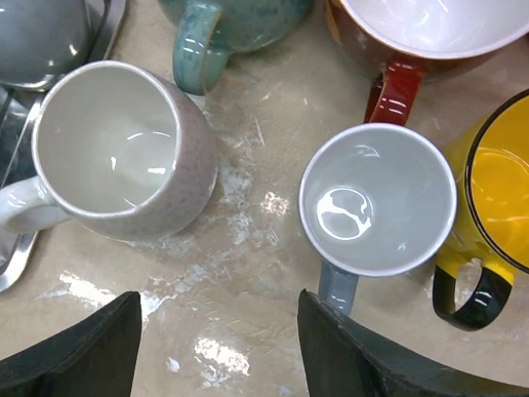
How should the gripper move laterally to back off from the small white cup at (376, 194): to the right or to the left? left
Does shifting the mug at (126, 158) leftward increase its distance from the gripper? yes
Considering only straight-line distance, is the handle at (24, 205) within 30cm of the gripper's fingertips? yes
